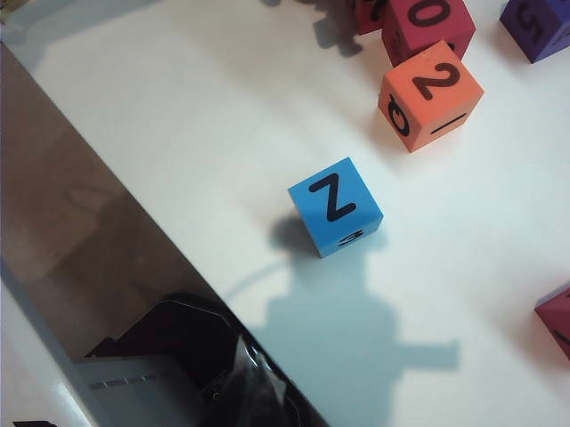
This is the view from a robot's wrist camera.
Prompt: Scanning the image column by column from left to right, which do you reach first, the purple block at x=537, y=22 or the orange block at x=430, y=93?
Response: the orange block

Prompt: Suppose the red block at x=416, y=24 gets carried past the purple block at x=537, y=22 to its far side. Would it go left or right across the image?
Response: right

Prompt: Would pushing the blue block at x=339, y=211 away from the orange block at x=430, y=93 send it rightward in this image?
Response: no

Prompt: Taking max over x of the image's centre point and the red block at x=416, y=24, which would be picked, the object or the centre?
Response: the object

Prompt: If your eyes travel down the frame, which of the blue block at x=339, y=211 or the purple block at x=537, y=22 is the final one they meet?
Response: the blue block

